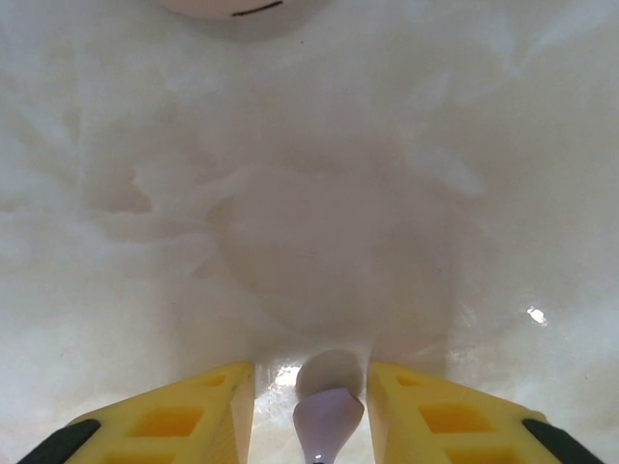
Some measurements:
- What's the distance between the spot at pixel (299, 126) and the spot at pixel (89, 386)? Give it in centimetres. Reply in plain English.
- A straight line from the spot at pixel (299, 126) to the spot at pixel (89, 386) would be 8.2 centimeters long.
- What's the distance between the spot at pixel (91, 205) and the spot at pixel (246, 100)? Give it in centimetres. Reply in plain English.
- A straight line from the spot at pixel (91, 205) to the spot at pixel (246, 100) would be 4.1 centimeters long.
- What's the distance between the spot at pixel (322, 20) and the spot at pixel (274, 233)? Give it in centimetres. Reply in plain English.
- A straight line from the spot at pixel (322, 20) to the spot at pixel (274, 233) would be 4.3 centimeters long.
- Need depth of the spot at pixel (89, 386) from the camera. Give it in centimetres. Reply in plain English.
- Seen from the camera, the spot at pixel (89, 386) lies at a depth of 9.5 centimeters.
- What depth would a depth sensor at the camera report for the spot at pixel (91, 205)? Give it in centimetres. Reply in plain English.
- The spot at pixel (91, 205) appears at a camera distance of 8.2 centimeters.
